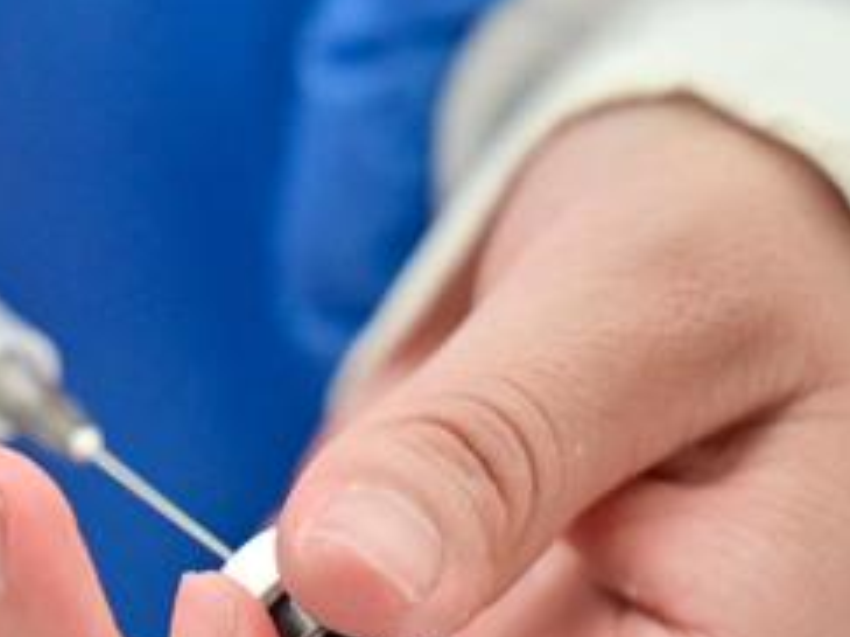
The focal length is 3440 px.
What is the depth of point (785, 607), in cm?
27.0
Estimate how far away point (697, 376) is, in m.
0.27
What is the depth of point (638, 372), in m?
0.27
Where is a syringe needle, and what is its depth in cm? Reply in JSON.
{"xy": [159, 502], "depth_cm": 31.1}
